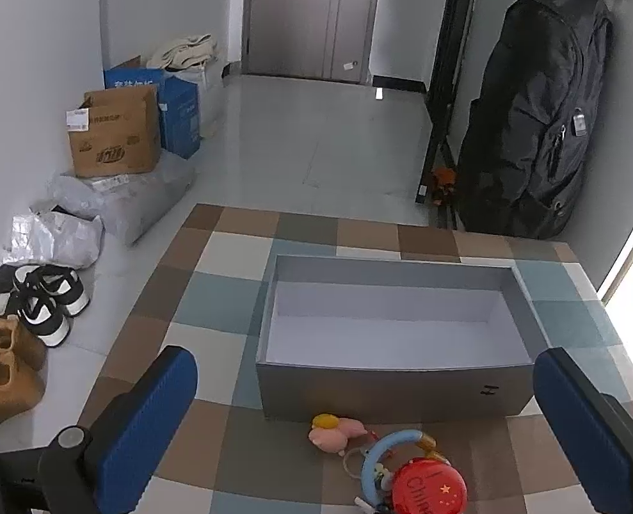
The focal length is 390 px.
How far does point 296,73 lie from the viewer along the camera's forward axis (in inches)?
93.16

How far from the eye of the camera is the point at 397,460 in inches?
8.53

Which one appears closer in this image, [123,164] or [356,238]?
[356,238]

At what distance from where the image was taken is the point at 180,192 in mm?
1167

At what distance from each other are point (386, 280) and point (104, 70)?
1327 mm

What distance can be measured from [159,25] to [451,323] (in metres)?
1.691

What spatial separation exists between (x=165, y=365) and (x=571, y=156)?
574 millimetres

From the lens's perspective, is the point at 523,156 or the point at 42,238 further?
the point at 42,238

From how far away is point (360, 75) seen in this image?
2.320 metres

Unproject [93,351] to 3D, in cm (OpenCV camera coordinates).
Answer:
(-48.3, 20.3, 73.3)

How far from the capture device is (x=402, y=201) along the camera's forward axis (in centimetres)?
126.0

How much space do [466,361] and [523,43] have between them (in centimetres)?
47.0

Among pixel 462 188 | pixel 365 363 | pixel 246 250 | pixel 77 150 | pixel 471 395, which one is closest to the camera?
pixel 471 395

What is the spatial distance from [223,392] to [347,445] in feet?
0.291

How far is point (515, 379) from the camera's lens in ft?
0.683

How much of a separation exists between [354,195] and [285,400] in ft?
3.590

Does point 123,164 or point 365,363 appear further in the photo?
point 123,164

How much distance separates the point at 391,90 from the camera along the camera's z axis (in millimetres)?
2301

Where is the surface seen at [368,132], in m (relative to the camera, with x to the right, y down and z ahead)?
(0.227, -0.562, 1.706)

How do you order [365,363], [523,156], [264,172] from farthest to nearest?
1. [264,172]
2. [523,156]
3. [365,363]

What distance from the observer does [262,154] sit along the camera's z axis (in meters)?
1.459

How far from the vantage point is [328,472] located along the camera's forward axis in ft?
0.690

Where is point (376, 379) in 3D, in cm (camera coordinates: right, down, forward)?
(3.1, 6.6, 20.4)
